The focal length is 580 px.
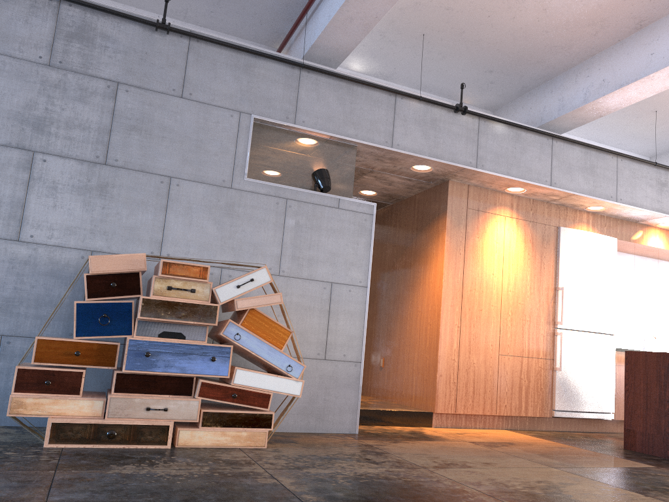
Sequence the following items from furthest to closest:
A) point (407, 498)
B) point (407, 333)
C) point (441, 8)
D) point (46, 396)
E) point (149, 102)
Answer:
point (407, 333)
point (441, 8)
point (149, 102)
point (46, 396)
point (407, 498)

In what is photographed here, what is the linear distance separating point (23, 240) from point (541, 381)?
5445mm

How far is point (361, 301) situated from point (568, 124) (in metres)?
3.27

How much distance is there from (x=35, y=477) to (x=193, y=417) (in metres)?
1.21

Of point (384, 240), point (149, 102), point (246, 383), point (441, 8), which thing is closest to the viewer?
point (246, 383)

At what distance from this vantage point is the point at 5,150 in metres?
4.32

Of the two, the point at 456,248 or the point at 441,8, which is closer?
the point at 441,8

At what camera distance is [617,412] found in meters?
7.18

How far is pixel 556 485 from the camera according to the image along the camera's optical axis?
12.0 ft

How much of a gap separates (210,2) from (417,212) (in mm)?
3228

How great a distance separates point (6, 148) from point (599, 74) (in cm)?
544

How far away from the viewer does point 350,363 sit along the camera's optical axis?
5266mm

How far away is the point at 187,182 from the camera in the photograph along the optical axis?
484cm

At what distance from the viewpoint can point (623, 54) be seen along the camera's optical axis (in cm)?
566

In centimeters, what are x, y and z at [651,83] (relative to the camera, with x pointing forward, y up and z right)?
(551, 171, 278)

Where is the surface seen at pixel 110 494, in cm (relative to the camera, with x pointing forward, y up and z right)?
(262, -105, -112)

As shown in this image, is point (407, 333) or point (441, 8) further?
point (407, 333)

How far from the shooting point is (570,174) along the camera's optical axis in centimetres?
661

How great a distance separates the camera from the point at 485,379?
6.43 m

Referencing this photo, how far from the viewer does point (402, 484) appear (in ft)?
10.9

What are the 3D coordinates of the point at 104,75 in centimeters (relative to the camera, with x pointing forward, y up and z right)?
(466, 151, -205)

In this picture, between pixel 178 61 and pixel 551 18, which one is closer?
pixel 178 61

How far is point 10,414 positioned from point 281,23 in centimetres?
433
